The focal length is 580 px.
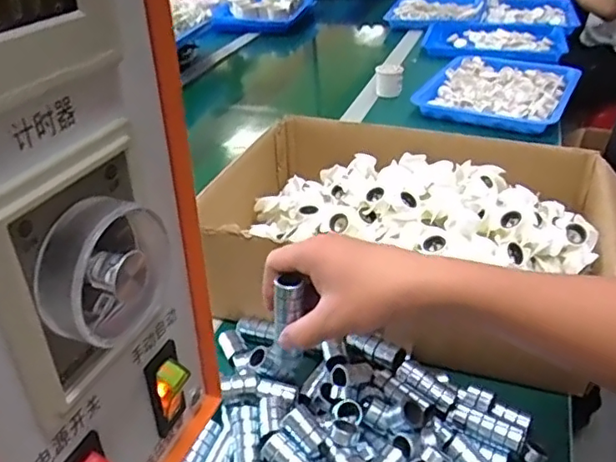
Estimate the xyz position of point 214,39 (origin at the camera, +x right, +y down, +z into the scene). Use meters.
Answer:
(-0.271, -0.556, 1.714)

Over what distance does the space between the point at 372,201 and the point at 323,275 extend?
0.832ft

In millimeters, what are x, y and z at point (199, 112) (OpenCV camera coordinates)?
(-317, -348, 1738)

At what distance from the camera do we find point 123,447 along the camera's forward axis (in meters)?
0.171

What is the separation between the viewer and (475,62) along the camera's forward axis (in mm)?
1226

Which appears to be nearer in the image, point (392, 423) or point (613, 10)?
point (392, 423)

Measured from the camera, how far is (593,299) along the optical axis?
0.378m

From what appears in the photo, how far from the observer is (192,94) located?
1674mm

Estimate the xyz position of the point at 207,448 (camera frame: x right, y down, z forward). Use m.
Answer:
(-0.080, 0.174, 0.469)

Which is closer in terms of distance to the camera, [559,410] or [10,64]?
[10,64]

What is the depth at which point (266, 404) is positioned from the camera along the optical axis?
1.542ft

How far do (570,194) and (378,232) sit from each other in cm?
27.9

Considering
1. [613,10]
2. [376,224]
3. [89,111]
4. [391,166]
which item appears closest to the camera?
[89,111]

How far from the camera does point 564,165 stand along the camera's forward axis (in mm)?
701

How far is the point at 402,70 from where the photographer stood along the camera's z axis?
116.9 cm

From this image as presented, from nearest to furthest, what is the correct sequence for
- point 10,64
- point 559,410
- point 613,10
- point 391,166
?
point 10,64 → point 559,410 → point 391,166 → point 613,10

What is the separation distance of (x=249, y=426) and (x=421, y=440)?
0.134m

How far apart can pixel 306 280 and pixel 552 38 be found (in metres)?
1.294

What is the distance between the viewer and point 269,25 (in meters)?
1.617

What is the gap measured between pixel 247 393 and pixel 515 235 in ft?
1.002

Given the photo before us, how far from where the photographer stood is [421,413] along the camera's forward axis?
0.451 m

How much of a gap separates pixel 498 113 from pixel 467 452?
2.436 ft

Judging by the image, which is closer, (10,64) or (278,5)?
(10,64)
